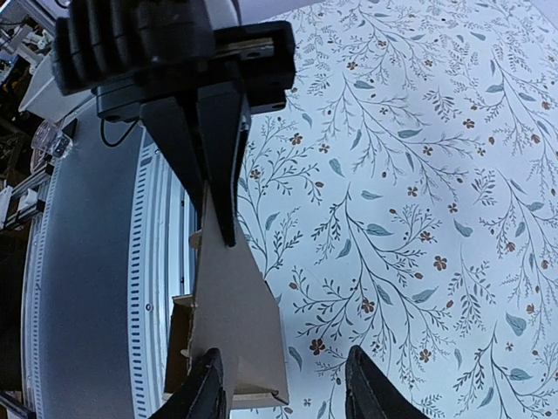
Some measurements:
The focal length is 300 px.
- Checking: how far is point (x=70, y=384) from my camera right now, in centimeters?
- It's roughly 40.4 centimeters from the lens.
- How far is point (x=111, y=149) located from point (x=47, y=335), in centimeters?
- Best guess: 43.9 centimeters.
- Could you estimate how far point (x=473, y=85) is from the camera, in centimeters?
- Depth: 35.6 centimeters.
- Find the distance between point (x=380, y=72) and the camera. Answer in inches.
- 16.4 inches from the camera.
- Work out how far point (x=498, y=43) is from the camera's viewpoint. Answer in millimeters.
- Close to 364 millimeters.
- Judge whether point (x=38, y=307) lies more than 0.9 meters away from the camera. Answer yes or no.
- no
